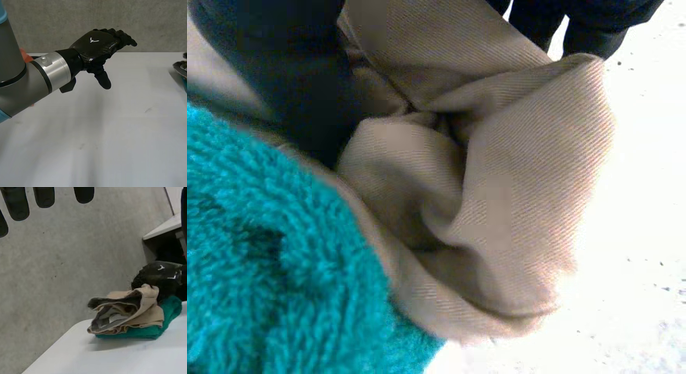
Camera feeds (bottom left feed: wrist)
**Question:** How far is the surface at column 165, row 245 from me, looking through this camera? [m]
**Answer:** 1.870

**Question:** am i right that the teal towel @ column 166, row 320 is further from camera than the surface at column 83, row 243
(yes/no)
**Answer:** No.

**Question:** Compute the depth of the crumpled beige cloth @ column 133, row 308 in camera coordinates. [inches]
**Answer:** 22.7

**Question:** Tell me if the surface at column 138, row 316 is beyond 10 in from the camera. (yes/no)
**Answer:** Yes.

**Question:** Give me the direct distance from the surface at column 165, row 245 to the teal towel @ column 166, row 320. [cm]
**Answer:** 137.3

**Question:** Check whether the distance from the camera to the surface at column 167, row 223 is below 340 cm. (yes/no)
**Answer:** Yes.

